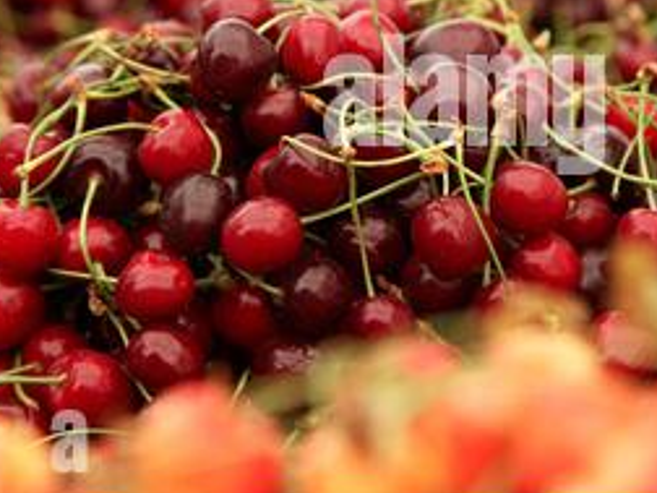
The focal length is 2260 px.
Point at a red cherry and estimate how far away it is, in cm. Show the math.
Pixel: (87, 387)
Edge pixels: (48, 371), (131, 395)
Size in pixels = sqrt((131 - 48)^2 + (395 - 371)^2) = 86 px
True size ≈ 2.2 cm
Distance = focal length * true size / size in pixels = 2260 * 2.2 / 86 = 57.8 cm
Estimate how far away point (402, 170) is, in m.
0.577
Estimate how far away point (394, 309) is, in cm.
56.5
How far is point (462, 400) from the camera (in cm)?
41.3
